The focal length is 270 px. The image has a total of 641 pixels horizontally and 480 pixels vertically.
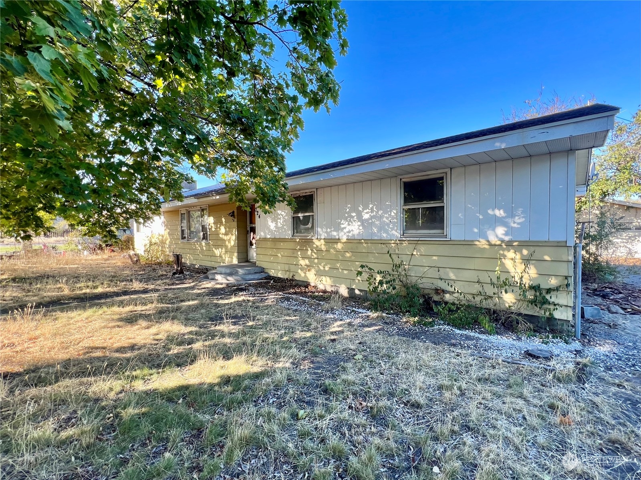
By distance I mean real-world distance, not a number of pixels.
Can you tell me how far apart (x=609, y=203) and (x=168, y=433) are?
16.7 metres

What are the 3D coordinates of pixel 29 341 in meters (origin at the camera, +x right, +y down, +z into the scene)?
(-4.14, 1.44, 3.79)

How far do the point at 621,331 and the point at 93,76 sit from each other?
743 cm

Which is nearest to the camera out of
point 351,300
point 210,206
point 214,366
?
point 214,366

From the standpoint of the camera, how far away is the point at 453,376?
9.45 ft

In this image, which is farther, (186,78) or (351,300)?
(351,300)

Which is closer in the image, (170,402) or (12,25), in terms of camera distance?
(12,25)

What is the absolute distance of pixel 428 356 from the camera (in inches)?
133

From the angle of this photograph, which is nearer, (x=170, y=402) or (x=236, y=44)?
(x=170, y=402)

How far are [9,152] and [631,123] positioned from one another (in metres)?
19.9

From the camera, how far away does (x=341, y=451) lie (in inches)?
74.2

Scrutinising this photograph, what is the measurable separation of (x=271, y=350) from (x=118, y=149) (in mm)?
3433

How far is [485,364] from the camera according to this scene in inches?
126

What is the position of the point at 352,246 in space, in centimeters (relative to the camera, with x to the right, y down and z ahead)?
(83, 18, 687)

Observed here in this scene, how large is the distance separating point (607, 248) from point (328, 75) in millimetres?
9606

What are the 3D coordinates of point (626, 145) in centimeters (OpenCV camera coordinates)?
(1391, -429, 1210)

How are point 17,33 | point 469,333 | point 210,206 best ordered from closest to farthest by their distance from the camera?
point 17,33, point 469,333, point 210,206

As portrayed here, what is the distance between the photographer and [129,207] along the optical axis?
5.77 metres

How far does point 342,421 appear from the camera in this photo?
2207 mm

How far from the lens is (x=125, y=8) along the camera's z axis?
11.2ft

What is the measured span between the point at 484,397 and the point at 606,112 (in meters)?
3.70

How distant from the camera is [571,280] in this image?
4102 mm

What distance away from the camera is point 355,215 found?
267 inches
